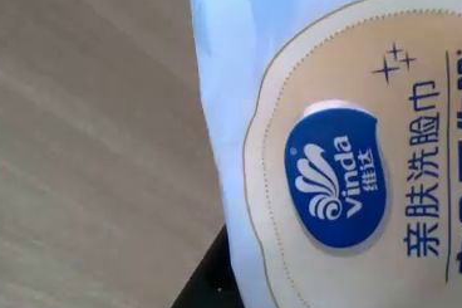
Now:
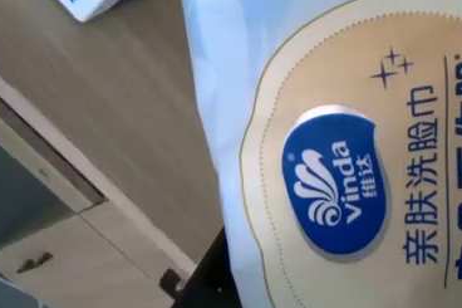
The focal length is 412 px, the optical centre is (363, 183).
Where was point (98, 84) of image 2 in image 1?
out of view
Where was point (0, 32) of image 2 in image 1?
out of view
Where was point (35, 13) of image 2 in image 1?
out of view
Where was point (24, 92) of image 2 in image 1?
out of view
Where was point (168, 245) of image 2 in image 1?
out of view
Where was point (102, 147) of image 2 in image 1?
out of view
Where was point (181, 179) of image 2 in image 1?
out of view
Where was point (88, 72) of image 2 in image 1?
out of view
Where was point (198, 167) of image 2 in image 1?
out of view
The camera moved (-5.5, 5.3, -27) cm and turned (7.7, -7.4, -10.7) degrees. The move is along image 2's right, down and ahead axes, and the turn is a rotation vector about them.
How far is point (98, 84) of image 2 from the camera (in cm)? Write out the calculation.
Same point in image 1: out of view, so can't triangulate
Depth ≈ 42.2 cm
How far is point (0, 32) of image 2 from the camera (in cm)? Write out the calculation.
Same point in image 1: out of view, so can't triangulate
Depth ≈ 36.4 cm
